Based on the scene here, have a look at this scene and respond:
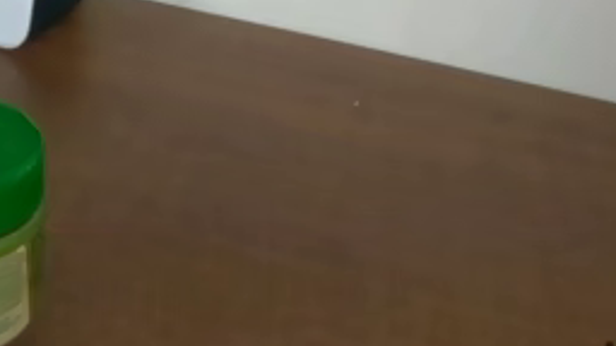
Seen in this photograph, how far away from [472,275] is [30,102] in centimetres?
27.1

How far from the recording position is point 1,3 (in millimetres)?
490

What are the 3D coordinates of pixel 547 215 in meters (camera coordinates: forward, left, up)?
(0.476, -0.135, -0.023)

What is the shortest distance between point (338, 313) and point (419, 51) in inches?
12.06

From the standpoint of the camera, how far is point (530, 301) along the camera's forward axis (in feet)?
1.327

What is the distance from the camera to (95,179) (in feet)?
1.349

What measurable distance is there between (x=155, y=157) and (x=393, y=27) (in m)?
0.250

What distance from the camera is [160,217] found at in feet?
1.299

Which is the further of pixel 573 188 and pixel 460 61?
pixel 460 61

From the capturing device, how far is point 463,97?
58.4 cm

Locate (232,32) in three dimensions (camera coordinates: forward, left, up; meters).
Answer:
(0.600, 0.060, 0.110)

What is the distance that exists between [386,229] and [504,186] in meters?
0.100

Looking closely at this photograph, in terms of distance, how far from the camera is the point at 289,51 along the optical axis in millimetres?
591

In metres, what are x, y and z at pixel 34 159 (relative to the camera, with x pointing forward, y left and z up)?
(0.274, 0.099, 0.005)

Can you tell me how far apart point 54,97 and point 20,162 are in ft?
0.696

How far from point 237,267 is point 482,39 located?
31.7 centimetres

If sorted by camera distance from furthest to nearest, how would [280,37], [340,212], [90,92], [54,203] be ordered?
[280,37]
[90,92]
[340,212]
[54,203]

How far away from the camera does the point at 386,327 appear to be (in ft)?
1.202

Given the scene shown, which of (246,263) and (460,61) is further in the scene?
(460,61)

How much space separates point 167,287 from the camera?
35.6cm

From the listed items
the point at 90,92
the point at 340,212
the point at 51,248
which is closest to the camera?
the point at 51,248

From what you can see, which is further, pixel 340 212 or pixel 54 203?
pixel 340 212

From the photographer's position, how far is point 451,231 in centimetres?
44.1
